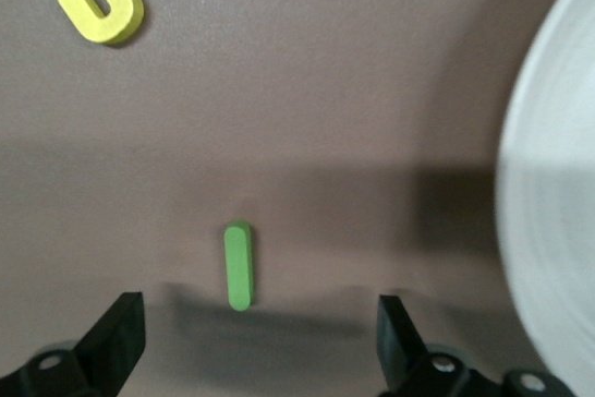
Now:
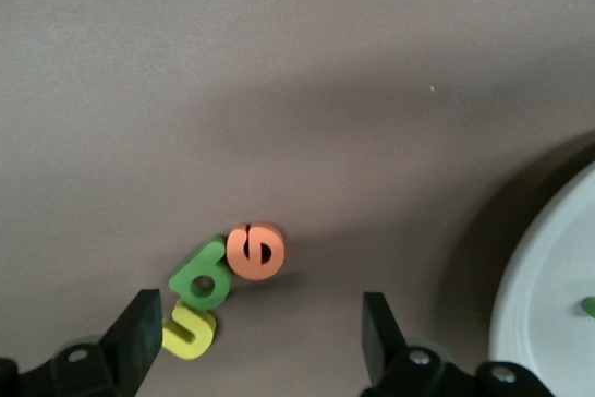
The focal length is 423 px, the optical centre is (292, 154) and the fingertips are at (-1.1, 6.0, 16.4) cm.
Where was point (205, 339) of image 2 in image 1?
[122, 15]
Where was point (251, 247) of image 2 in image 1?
out of view
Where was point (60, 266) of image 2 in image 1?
out of view
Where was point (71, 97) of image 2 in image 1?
out of view
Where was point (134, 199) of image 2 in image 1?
out of view
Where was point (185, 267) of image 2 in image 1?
out of view
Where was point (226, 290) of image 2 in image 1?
out of view
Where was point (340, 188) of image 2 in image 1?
out of view
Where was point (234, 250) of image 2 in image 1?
out of view
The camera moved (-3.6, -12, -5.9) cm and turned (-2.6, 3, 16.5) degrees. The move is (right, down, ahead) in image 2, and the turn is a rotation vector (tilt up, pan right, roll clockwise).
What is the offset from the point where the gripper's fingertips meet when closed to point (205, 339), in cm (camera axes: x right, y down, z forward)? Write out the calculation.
In image 1: (122, 15)
Lens distortion: small
Corrected for the turn = (122, 15) rotated by (2.6, -3, -16.5) degrees = (57, 50)
Parallax in y = 50 - 339 = -289 px
Pixels from centre = 50 - 154 = -104 px
Depth = (focal length * move down - pixels from centre * move ahead) / parallax = (423 * (-12) - (-104) * (-5.9)) / (-289) = (-5076 - 613.6) / (-289) = -5689.6 / (-289) = 19.7 cm
Right of the camera = (x - centre x) * depth / focal length = (205 - 292) * 19.7 / 423 = -4.1 cm
Down from the camera = (y - centre y) * depth / focal length = (339 - 154) * 19.7 / 423 = 8.6 cm
Offset = (right, down, depth) - fingertips = (-4.1, 8.6, 19.7) - (-1.1, 6.0, 16.4) = (-3.0, 2.6, 3.3) cm
Is that point where the fingertips would close? no
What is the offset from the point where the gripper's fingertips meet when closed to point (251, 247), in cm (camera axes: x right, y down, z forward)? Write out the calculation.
In image 1: out of view, so can't triangulate
Estimated depth: about 18.7 cm
Right of the camera = (x - centre x) * depth / focal length = (251 - 292) * 18.7 / 423 = -1.8 cm
Down from the camera = (y - centre y) * depth / focal length = (247 - 154) * 18.7 / 423 = 4.1 cm
Offset = (right, down, depth) - fingertips = (-1.8, 4.1, 18.7) - (-1.1, 6.0, 16.4) = (-0.7, -1.9, 2.3) cm
Is that point where the fingertips would close? no
